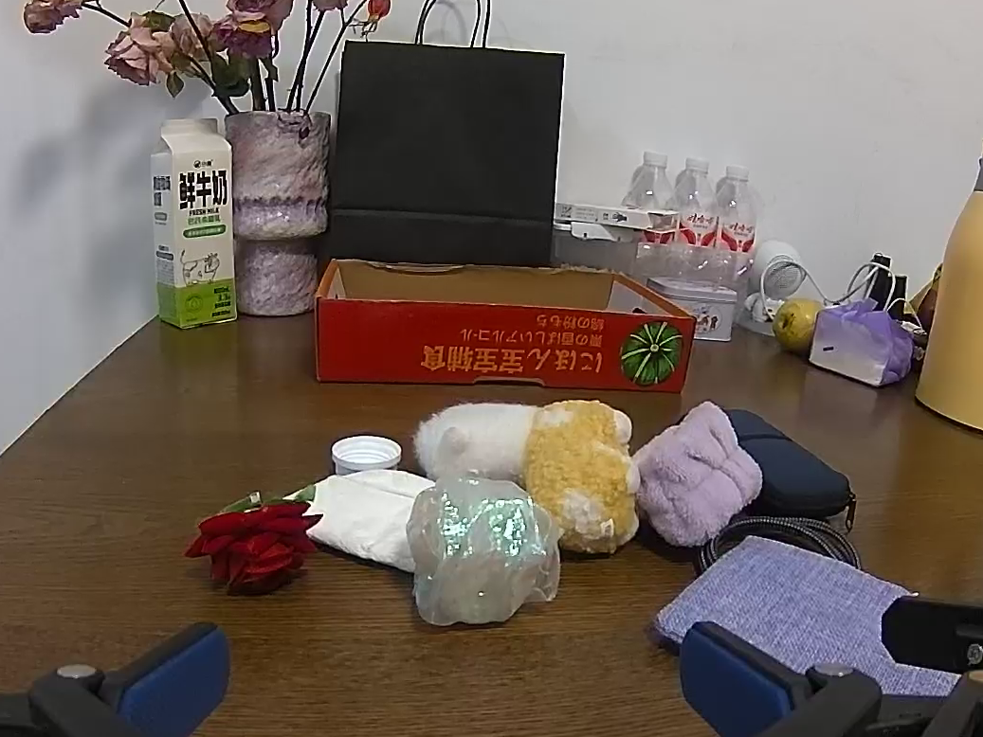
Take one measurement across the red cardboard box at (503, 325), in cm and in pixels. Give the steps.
Real size ≈ 32.3 cm
Endpoints: (316, 319), (693, 333)
Size in pixels = √((693 − 316)² + (333 − 319)²) = 377 px
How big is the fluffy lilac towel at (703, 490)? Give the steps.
Real size ≈ 5.6 cm
Endpoints: (662, 433), (727, 523)
Size in pixels = √((727 − 662)² + (523 − 433)²) = 111 px
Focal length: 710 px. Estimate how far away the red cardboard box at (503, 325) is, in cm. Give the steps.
Depth = focal length × real size ÷ size in pixels = 710 × 32.3 ÷ 377 = 60.8 cm
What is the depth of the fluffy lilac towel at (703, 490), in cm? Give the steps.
Depth = focal length × real size ÷ size in pixels = 710 × 5.6 ÷ 111 = 35.8 cm
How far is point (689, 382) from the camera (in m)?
0.66
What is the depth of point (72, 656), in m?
0.25
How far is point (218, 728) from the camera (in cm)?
22.8
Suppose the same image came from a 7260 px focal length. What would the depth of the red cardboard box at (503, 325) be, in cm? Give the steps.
Depth = focal length × real size ÷ size in pixels = 7260 × 32.3 ÷ 377 = 622.0 cm
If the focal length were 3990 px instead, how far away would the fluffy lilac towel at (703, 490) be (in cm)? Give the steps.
Depth = focal length × real size ÷ size in pixels = 3990 × 5.6 ÷ 111 = 201.3 cm
